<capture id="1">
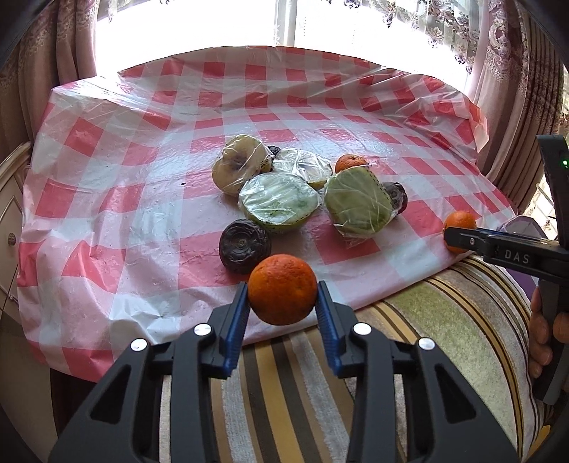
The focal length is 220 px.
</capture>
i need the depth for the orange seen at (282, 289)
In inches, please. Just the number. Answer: 3.9
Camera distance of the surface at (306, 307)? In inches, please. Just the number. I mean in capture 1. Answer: 4.0
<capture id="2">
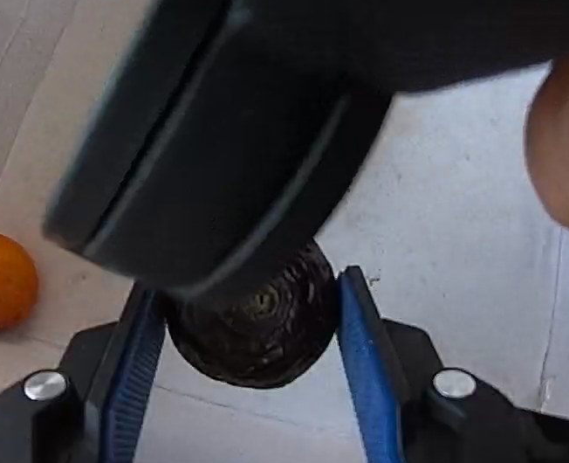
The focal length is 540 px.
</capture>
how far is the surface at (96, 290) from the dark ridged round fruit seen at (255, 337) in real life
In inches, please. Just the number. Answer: 4.3
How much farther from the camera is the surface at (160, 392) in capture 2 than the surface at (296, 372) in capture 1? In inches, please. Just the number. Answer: 2.8
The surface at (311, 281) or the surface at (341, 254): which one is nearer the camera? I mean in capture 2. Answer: surface at (311, 281)
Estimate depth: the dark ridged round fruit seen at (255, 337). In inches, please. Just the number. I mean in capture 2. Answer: 4.5
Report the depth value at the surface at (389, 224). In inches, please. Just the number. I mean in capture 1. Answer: 8.1
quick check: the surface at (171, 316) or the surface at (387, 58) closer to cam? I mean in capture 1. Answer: surface at (171, 316)
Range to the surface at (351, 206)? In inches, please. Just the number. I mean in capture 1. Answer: 6.7
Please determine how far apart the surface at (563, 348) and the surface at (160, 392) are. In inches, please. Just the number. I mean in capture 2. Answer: 5.8
